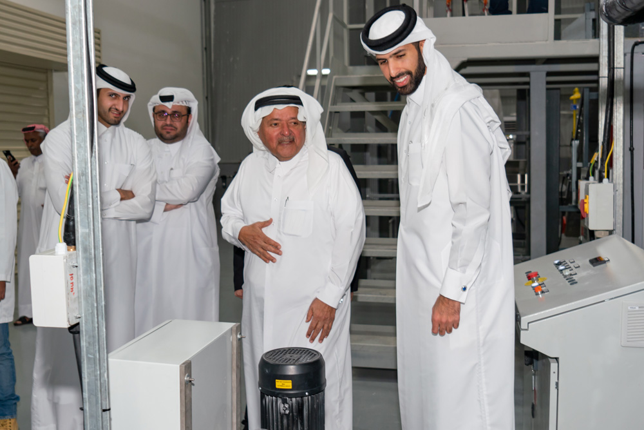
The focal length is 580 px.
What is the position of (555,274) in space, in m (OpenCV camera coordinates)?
(1.05, 0.27, 2.60)

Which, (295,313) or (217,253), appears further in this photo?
(217,253)

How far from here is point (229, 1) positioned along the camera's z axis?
12039 millimetres

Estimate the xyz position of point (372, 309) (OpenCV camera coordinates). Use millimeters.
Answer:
(506, 941, 5773)

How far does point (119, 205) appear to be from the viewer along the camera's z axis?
2.96m

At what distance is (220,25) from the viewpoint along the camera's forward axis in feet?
39.6

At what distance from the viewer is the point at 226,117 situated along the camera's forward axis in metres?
12.1

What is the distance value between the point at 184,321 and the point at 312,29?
3537 millimetres

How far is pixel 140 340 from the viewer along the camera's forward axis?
1.61m

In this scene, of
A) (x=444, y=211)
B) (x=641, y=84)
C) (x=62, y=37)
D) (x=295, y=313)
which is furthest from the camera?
(x=62, y=37)

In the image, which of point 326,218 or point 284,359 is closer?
point 284,359

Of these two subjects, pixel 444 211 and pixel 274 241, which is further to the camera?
pixel 274 241

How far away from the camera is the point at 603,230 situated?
9.82 feet

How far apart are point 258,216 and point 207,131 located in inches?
381

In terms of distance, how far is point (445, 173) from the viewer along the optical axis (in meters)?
2.04

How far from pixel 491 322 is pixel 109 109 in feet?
7.07

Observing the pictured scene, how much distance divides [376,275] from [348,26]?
304 centimetres

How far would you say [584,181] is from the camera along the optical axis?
3.15 m

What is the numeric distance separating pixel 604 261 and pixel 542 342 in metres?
0.54

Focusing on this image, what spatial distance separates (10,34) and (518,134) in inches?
216

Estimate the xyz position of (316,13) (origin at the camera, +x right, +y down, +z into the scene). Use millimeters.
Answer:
(-46, -1688, 4832)

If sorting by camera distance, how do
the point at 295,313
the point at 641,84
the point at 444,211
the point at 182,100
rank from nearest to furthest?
the point at 444,211 < the point at 295,313 < the point at 641,84 < the point at 182,100

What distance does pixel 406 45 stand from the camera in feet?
6.81
